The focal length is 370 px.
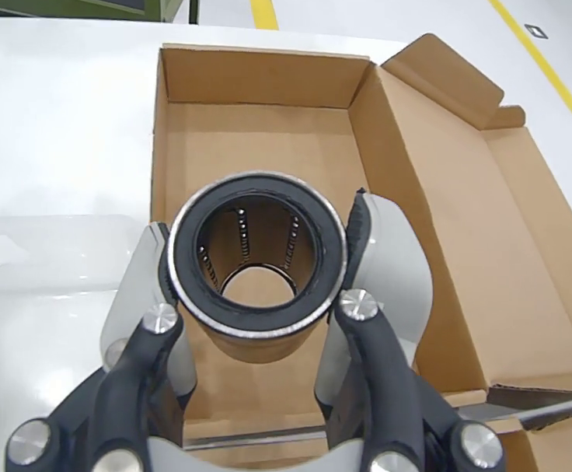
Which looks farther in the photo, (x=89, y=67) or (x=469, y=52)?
(x=469, y=52)

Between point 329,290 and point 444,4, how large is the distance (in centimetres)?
225.5

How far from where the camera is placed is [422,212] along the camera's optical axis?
0.309 meters

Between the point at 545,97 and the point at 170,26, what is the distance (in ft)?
5.882

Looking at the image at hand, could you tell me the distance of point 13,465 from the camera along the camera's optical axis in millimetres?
64

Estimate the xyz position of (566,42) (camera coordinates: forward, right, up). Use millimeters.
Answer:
(1970, 1553, 1067)

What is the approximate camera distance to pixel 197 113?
0.384 m

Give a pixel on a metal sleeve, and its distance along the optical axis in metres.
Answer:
[254,319], 0.101 metres

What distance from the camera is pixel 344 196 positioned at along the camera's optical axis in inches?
14.64

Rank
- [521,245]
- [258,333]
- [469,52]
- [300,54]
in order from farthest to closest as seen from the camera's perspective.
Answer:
[469,52] > [521,245] > [300,54] > [258,333]

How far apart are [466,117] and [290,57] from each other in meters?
0.245

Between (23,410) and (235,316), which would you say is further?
(23,410)

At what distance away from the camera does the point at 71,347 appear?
26.9cm

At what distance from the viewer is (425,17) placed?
68.45 inches

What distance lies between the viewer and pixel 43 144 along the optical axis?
34.1cm

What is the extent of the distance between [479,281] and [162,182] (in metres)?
0.269

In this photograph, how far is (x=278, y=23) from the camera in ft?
4.787

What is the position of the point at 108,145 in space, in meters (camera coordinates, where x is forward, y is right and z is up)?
(0.353, -0.175, 0.088)
